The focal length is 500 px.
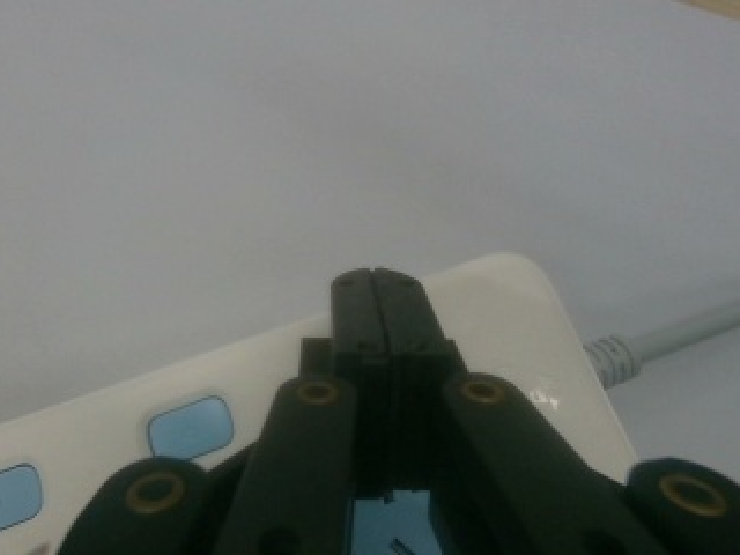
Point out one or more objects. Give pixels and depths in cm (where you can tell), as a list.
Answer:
- cord (701, 324)
- blue switch (190, 426): 10.9 cm

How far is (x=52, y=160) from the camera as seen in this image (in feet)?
0.505

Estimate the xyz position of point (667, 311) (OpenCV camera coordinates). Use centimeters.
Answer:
(9.3, 1.1, 16.6)

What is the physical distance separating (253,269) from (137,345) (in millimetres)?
40

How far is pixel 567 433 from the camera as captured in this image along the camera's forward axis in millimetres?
119

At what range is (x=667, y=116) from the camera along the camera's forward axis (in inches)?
7.42

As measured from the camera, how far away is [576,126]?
0.183 m

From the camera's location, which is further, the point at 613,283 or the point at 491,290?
the point at 613,283

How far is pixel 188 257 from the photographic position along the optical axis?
151mm

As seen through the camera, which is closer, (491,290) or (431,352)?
(431,352)

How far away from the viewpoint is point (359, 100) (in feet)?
0.574

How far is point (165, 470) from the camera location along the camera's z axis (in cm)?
5.8

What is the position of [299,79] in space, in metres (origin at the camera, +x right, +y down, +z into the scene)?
(-0.025, -0.069, 0.174)

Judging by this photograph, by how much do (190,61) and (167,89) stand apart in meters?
0.014

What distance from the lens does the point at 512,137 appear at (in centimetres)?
17.8

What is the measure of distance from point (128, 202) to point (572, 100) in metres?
0.157

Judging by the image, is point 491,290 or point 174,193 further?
point 174,193

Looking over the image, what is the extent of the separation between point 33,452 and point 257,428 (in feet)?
0.161
